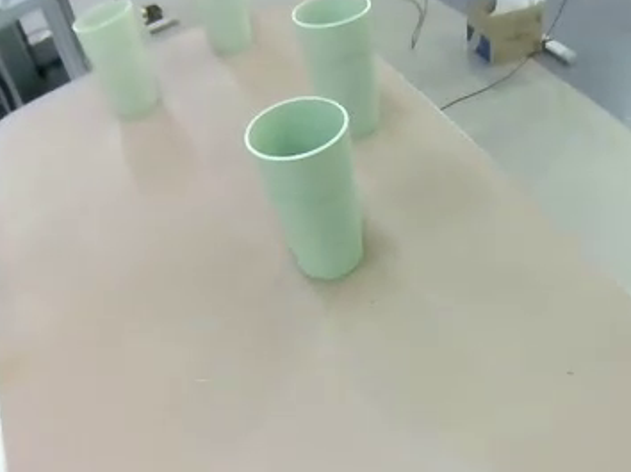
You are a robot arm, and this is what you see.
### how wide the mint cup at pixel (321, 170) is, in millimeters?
75 millimeters.

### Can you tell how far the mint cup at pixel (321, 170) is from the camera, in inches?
19.8 inches.

